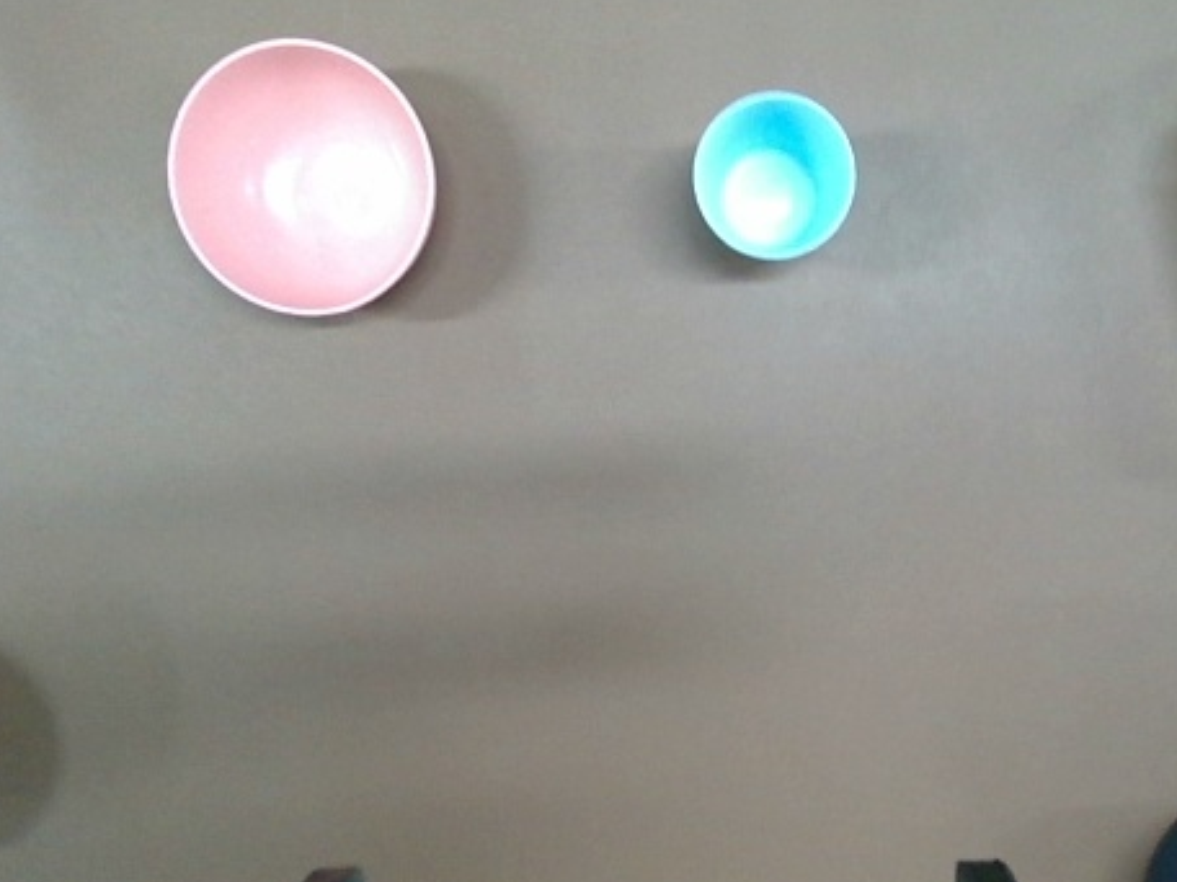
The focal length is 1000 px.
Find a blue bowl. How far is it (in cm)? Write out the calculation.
Location: (773, 171)
Endpoints: (716, 117), (833, 234)
Size in the image = √((833 - 716)² + (234 - 117)²) = 165 px
Physical size ≈ 8.3 cm
Depth = focal length × physical size / size in the image = 1000 × 8.3 / 165 = 50.3 cm
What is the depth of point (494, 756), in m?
0.606
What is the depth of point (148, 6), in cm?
53.1
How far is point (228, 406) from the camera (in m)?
0.569
